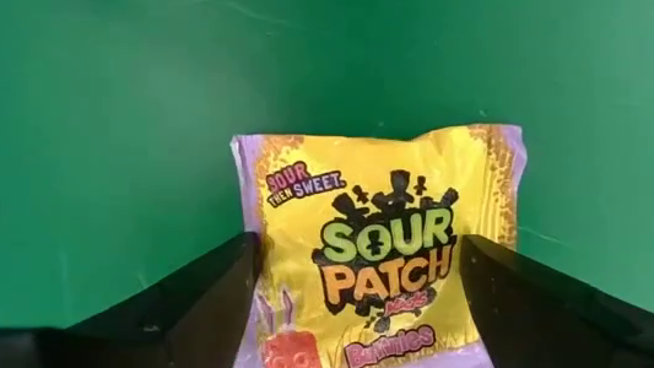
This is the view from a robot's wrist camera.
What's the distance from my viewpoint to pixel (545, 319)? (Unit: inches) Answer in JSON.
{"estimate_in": 2.8}
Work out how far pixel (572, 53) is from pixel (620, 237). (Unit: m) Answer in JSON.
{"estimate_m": 0.046}
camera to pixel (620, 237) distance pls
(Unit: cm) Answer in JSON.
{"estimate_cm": 10.0}
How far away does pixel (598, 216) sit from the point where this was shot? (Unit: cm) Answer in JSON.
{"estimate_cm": 9.9}
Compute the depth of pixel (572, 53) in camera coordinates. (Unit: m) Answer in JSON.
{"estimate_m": 0.092}
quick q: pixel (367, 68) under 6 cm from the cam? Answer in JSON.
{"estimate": false}
